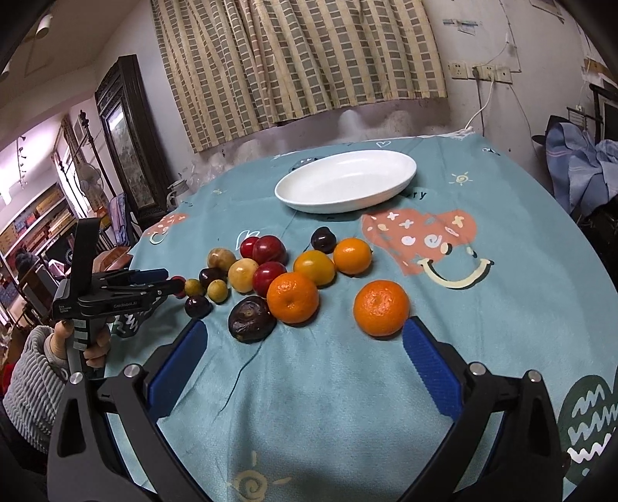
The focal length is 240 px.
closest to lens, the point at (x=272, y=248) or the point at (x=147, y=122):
point at (x=272, y=248)
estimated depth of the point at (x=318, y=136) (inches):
45
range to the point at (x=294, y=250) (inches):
12
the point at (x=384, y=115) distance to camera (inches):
38
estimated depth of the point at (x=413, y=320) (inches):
4
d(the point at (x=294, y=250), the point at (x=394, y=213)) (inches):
6
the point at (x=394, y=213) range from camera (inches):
12
